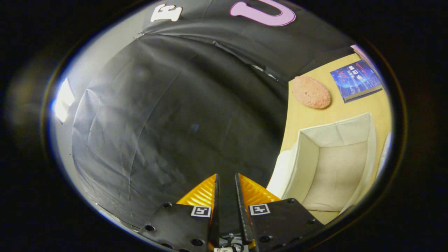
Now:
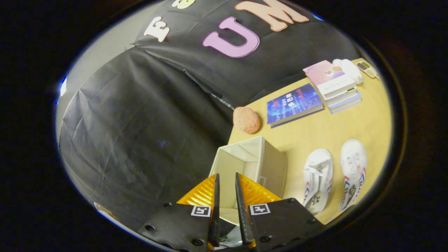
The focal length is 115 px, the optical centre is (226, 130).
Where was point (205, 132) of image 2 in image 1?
[255, 110]
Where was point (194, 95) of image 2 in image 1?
[233, 67]
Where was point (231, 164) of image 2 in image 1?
[310, 153]
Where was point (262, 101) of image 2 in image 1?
[319, 72]
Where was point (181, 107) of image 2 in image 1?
[221, 82]
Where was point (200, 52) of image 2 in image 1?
[230, 22]
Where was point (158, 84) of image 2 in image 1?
[185, 59]
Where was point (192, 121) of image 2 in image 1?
[238, 97]
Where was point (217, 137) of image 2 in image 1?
[267, 115]
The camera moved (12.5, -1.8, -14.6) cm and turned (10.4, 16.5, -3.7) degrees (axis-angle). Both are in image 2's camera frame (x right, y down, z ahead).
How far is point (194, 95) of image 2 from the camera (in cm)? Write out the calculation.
Match in image 1: (233, 67)
Lens distortion: too large to triangulate
Estimated depth ≈ 76.8 cm
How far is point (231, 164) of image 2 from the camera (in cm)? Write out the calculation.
Match in image 1: (310, 153)
Lens distortion: too large to triangulate
Estimated depth ≈ 42.5 cm
